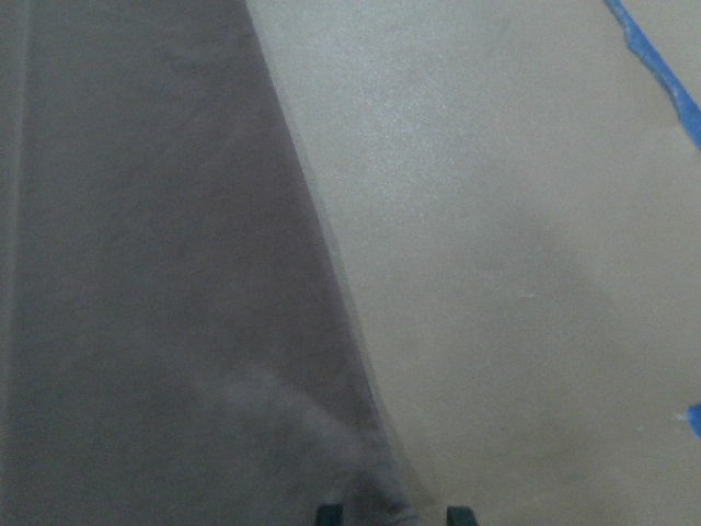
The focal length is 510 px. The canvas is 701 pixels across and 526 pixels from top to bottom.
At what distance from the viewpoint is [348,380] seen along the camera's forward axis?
17.9 cm

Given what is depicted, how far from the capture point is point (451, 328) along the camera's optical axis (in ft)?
0.59

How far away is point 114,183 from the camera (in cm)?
22.1

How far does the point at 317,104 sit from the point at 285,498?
6.23 inches

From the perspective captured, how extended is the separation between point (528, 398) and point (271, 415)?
0.09m

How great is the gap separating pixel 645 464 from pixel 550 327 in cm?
5.0

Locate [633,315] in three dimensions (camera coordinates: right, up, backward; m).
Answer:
(0.097, -0.019, -0.175)

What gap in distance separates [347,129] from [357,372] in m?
0.10

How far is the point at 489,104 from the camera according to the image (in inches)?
8.39

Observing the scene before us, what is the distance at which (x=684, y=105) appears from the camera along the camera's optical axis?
0.20m

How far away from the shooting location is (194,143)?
22.5cm

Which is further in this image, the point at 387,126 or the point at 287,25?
the point at 287,25

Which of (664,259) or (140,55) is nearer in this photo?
(664,259)

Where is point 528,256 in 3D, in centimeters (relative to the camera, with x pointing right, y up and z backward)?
(6.5, 0.2, -18.7)

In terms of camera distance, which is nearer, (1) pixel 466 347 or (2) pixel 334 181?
(1) pixel 466 347

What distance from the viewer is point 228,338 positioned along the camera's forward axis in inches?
7.48

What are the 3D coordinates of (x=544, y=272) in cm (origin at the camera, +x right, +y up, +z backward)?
(7.0, -0.4, -18.4)

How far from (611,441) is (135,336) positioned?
17.2 cm

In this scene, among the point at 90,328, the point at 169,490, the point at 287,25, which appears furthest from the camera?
the point at 287,25

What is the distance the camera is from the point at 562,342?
175mm

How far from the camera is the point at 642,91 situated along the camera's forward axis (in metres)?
0.21

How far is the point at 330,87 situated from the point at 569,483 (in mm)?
181

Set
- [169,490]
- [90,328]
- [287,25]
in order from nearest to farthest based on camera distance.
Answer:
[169,490], [90,328], [287,25]
